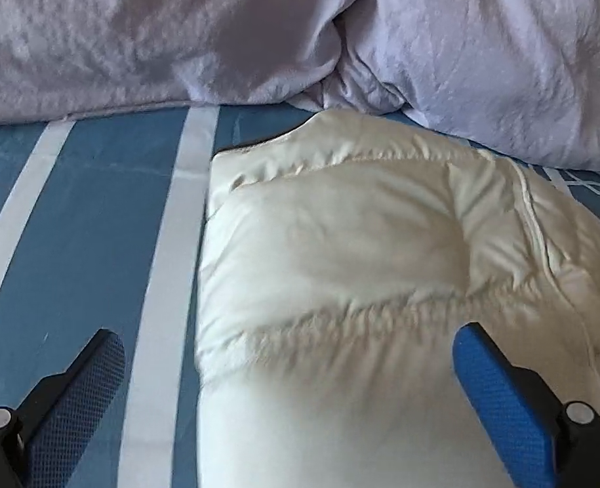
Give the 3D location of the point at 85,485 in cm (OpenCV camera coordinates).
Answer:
(-11.1, 13.0, 16.3)

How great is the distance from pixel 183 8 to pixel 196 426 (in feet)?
0.96

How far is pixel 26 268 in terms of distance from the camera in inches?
9.08

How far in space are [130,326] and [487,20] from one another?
0.38m

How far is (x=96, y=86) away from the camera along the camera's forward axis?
0.998ft

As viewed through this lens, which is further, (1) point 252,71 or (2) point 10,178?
(1) point 252,71

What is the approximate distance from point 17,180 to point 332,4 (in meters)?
0.31

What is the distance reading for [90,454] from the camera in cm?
17.5

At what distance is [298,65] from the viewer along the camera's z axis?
340mm

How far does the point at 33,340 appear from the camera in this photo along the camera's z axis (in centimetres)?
20.4

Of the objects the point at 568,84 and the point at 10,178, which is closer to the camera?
the point at 10,178

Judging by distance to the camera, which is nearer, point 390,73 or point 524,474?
point 524,474

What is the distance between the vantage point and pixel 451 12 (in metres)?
0.30

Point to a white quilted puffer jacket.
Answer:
[391, 288]

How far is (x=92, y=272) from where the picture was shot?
9.52 inches

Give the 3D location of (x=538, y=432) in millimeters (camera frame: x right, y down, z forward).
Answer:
(47, 38, 64)

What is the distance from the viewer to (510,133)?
0.38 metres

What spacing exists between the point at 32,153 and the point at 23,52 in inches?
3.50
